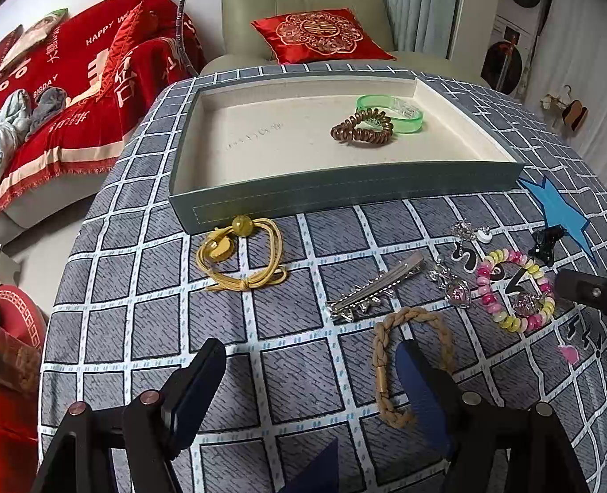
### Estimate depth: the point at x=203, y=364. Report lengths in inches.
3.3 inches.

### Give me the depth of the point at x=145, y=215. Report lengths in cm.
19.0 centimetres.

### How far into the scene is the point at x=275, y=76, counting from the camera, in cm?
28.4 centimetres.

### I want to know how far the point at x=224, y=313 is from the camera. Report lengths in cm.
13.8 centimetres.

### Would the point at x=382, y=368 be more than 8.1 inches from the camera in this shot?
No.

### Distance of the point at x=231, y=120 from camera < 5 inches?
No.

